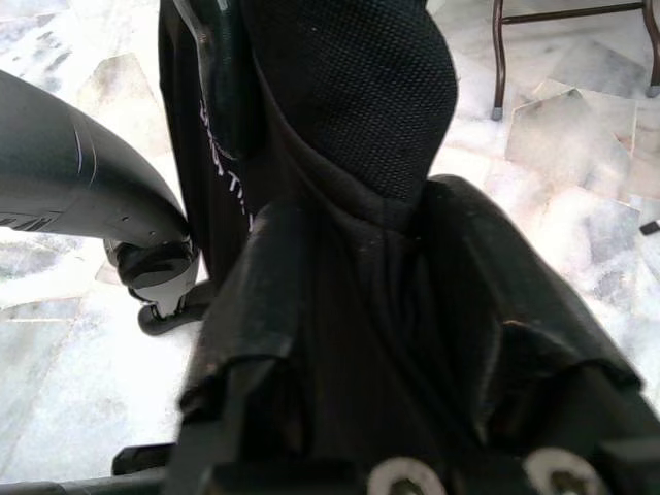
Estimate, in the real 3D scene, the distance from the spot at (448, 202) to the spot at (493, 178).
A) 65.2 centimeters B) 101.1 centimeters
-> B
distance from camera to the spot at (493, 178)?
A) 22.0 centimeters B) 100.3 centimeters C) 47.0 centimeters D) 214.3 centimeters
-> B
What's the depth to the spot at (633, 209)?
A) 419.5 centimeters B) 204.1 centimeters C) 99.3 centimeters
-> C
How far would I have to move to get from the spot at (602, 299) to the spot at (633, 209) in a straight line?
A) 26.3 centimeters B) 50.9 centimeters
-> A
